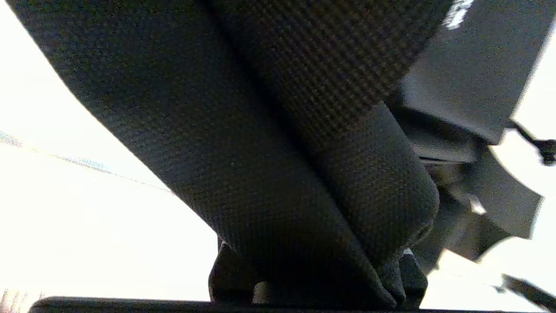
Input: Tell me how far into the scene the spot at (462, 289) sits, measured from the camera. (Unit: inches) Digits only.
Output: 19.0
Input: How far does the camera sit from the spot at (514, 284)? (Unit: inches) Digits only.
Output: 19.3
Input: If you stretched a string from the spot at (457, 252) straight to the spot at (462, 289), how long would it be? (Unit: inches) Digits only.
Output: 4.3
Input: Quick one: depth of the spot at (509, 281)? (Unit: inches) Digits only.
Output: 19.4
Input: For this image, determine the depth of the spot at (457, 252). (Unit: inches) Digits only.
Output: 16.8
